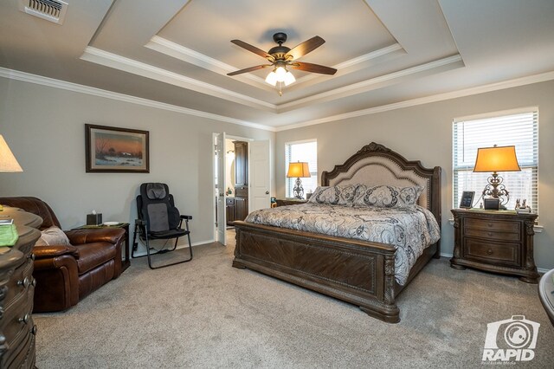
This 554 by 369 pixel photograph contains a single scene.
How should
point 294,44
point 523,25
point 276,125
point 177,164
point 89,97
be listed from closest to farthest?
point 523,25
point 294,44
point 89,97
point 177,164
point 276,125

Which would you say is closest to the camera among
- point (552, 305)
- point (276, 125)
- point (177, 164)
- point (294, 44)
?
point (552, 305)

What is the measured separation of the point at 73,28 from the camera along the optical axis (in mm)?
2330

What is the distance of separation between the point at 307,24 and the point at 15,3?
7.80 ft

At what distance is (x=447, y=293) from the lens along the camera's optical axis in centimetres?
279

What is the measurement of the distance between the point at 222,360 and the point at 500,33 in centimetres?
352

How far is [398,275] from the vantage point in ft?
7.80

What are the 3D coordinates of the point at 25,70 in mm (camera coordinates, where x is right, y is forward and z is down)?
(-2956, 3154, -1338)

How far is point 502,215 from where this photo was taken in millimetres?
3205

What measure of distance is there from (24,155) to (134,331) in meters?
2.73

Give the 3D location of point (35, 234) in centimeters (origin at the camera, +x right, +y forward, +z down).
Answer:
(-100, 112, 21)

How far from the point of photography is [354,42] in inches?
119

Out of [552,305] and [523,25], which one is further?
[523,25]

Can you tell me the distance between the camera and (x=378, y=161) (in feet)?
15.0

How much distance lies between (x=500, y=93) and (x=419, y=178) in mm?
1479

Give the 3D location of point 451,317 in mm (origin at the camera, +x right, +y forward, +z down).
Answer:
(1498, 2305, 1141)

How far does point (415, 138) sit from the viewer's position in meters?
4.29

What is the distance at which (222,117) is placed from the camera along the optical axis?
5.23 m

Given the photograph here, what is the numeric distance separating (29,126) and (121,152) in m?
1.04

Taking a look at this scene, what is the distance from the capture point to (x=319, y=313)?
240 cm

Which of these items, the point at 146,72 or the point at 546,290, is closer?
the point at 546,290

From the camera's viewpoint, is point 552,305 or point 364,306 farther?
point 364,306

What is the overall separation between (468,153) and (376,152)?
130cm
